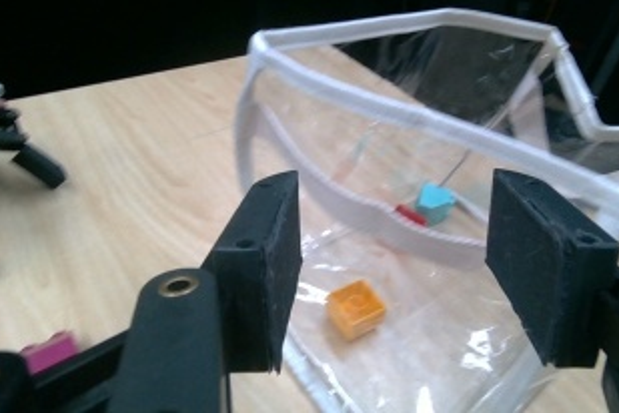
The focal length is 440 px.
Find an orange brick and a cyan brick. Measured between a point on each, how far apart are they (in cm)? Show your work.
Orange brick: at (357, 305), depth ≈ 32.1 cm
Cyan brick: at (435, 203), depth ≈ 41.1 cm
Gap in the image plane ≈ 10.1 cm
Depth gap = 41.1 - 32.1 = 9.0 cm
Distance = √(gap in the image plane² + depth gap²) = √(10.1² + 9.0²) = 13.5 cm
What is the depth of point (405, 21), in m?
0.258
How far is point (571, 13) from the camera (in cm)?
188.6
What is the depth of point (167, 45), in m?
1.376
